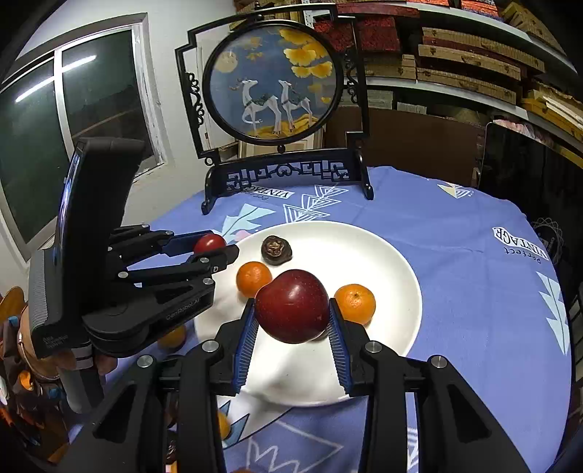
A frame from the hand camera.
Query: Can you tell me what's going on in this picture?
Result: A black gripper holds a shiny dark red round object over a white plate with a few round, fruit-like items, on a table with a blue patterned cloth and shelves of stacked goods behind it.
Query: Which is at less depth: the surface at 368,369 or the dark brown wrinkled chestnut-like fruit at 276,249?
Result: The closer one is the surface at 368,369.
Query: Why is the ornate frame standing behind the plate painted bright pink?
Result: The ornate frame isn't pink; it's black.
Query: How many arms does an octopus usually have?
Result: An octopus usually has eight arms.
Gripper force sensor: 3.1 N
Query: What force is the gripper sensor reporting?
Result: The gripper sensor is reporting 3.1 N.
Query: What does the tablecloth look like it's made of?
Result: Fabric, or something like it
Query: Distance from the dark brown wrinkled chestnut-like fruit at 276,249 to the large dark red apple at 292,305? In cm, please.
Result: About 20.7 centimetres, straight-line.
